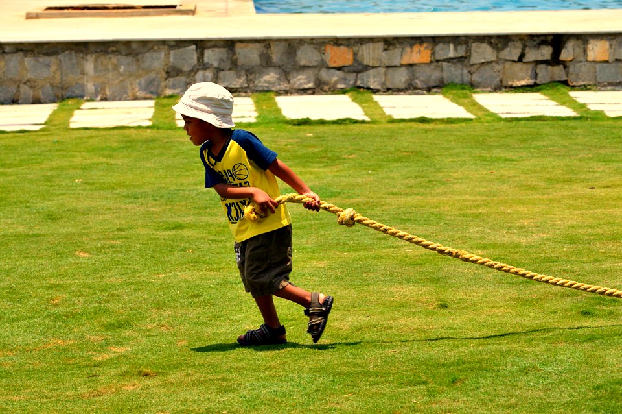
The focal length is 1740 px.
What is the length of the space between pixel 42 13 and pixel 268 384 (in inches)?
795

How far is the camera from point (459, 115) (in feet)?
62.1

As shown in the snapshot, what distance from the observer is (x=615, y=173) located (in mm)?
14070

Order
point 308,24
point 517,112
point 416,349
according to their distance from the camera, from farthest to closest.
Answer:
1. point 308,24
2. point 517,112
3. point 416,349

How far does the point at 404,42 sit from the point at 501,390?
14695mm

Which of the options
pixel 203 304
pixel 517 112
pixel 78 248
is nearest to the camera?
pixel 203 304

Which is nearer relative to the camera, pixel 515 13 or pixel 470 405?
pixel 470 405

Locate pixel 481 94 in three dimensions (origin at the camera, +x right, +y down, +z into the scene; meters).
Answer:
(2.05, -1.36, 20.95)

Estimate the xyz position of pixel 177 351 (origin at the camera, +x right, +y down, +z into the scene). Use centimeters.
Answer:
(-58, 63, 762)

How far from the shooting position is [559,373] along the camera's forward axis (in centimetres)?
654

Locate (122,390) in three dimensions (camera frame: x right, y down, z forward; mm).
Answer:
(-718, 698, 6633)

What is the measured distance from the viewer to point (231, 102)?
302 inches

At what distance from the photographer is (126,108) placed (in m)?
20.0

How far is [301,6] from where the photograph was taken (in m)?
39.0

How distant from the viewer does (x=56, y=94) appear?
67.6ft

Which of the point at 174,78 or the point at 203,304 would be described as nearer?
the point at 203,304

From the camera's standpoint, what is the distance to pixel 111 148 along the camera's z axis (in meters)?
16.4

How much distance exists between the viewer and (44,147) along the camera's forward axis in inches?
651

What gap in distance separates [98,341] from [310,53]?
13.2 m

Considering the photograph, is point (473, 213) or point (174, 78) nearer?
point (473, 213)

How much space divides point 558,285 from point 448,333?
593 mm

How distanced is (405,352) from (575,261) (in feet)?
9.01

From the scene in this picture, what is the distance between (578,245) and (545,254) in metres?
0.38
